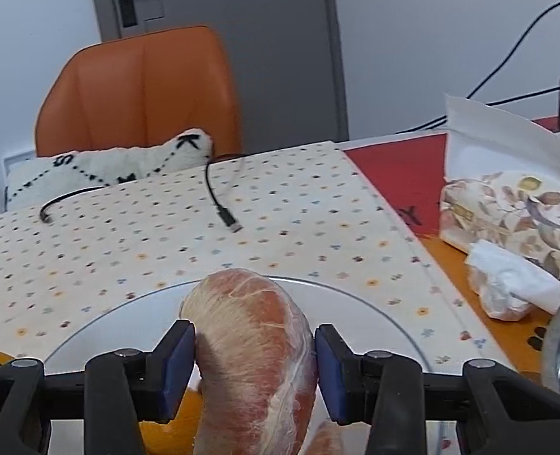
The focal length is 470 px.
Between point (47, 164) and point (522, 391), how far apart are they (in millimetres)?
958

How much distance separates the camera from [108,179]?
856mm

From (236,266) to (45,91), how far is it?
1522mm

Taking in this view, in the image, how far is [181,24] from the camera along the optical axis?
5.113 ft

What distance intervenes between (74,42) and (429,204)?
59.88 inches

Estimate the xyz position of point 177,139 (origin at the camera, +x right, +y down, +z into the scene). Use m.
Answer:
(-0.187, -0.160, 0.844)

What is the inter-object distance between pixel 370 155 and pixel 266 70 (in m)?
1.282

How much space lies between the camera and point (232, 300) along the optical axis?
0.444ft

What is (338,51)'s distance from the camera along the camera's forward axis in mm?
1738

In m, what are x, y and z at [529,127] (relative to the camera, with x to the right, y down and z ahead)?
(0.160, -0.063, 0.269)

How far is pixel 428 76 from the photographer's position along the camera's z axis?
1.172 metres

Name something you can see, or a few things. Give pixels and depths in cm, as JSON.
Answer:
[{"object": "peeled pomelo segment", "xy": [257, 359], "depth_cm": 11.8}]

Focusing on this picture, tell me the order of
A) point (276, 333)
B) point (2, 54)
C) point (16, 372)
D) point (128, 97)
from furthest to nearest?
point (2, 54), point (128, 97), point (276, 333), point (16, 372)

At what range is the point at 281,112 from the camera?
5.897 feet

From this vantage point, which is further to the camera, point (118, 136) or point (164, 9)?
point (164, 9)

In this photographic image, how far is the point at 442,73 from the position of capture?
109.8cm

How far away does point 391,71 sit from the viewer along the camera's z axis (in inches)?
53.95

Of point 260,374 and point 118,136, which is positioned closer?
point 260,374
